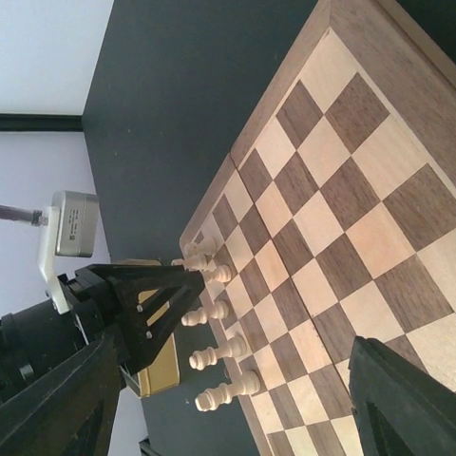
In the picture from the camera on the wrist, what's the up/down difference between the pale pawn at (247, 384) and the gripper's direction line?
17.3 cm down
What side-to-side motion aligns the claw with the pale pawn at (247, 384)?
1.4 cm to the right
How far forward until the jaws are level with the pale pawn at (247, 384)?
14.5 cm
